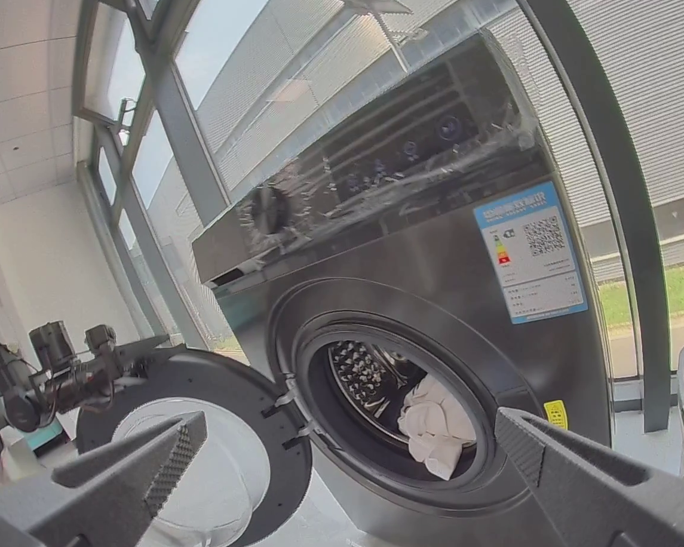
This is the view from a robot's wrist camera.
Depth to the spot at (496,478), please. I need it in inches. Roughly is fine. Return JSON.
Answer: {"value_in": 14}
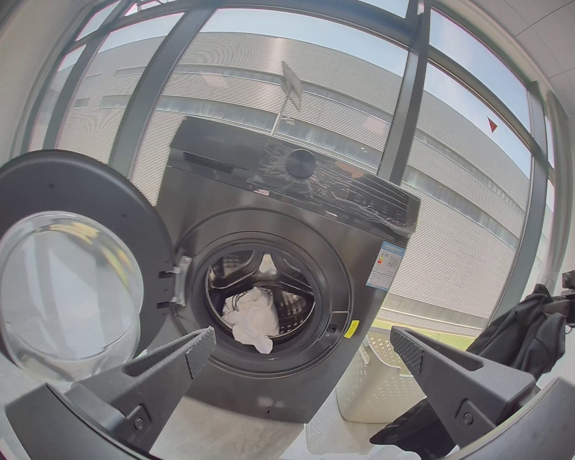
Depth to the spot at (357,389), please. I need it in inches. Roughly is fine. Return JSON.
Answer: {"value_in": 20}
